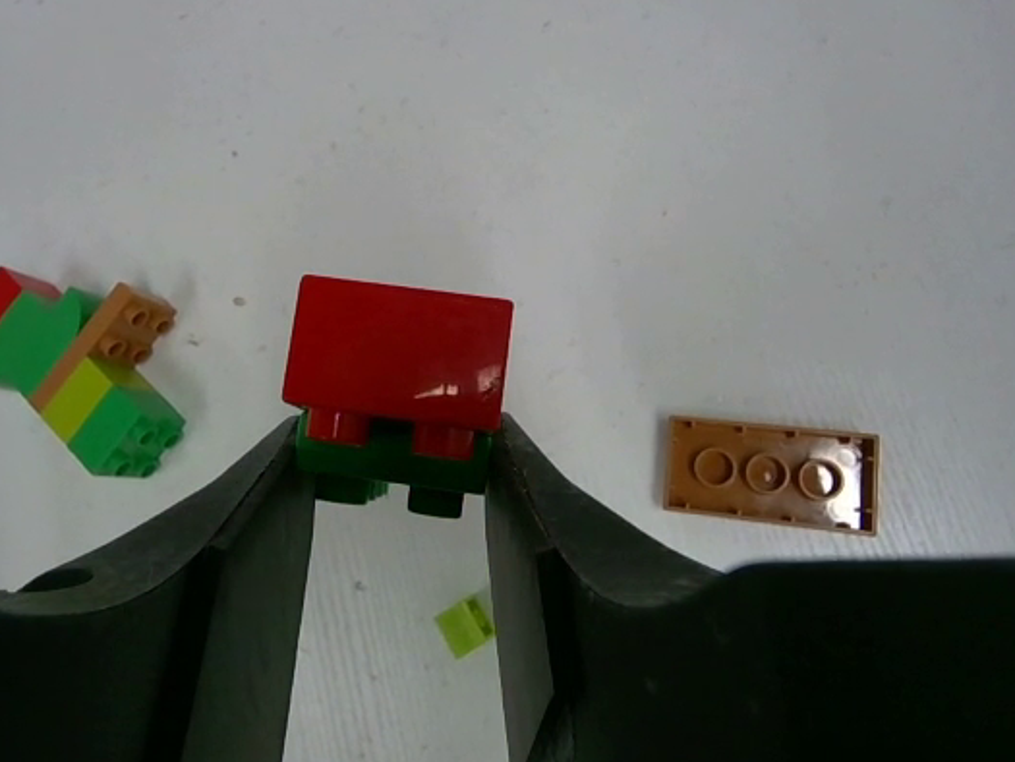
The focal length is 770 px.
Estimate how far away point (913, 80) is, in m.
0.270
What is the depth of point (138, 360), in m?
0.335
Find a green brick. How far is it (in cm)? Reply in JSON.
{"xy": [33, 329], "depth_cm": 32.2}
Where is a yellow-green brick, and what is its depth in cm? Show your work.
Pixel: (95, 378)
Endpoints: (44, 420), (128, 368)
Size in pixels = sqrt((128 - 44)^2 + (420 - 368)^2) = 99 px
Actual size: about 3.8 cm
Distance = focal length * actual size / size in pixels = 770 * 3.8 / 99 = 29.6 cm
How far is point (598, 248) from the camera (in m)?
0.291
